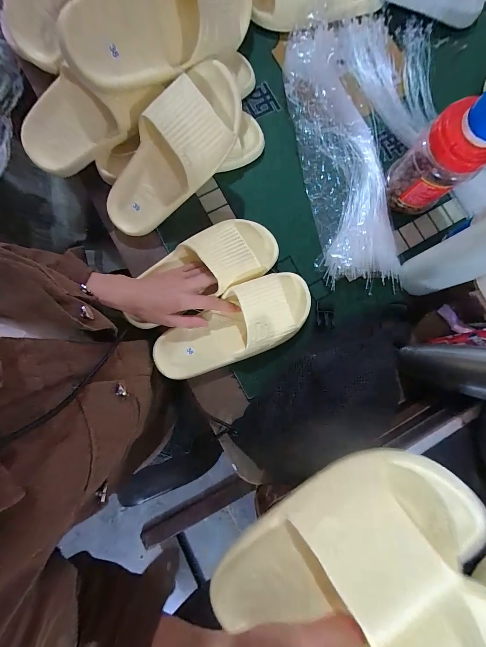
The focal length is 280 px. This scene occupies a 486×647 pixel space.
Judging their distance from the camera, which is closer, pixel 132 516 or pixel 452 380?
pixel 452 380

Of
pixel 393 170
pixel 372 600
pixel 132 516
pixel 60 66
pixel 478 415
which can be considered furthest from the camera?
pixel 132 516

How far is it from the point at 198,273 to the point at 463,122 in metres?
0.38

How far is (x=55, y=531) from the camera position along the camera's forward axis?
194mm

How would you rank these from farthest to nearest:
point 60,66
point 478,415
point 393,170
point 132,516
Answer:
point 132,516, point 393,170, point 60,66, point 478,415

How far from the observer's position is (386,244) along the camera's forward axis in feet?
1.49

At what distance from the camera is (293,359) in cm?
41.7

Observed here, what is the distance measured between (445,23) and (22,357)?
2.904ft

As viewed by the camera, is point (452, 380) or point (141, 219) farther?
point (141, 219)

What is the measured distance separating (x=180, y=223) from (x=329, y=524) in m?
0.44

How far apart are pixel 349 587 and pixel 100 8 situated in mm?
644

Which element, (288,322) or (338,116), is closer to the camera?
(288,322)

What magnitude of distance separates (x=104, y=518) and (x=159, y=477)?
68.7cm

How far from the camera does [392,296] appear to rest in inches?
17.78

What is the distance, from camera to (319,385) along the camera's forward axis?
0.41m

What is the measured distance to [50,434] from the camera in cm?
20.4

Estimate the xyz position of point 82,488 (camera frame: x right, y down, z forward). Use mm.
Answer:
(-127, 131, 219)

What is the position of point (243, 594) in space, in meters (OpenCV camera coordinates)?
(0.001, 0.263, 0.268)

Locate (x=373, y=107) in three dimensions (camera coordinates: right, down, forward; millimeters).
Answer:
(233, -386, 493)

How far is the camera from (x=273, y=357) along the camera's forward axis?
0.43m

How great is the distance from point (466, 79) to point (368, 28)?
21.8 cm

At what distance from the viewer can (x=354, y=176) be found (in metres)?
0.47

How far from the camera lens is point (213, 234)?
1.336ft
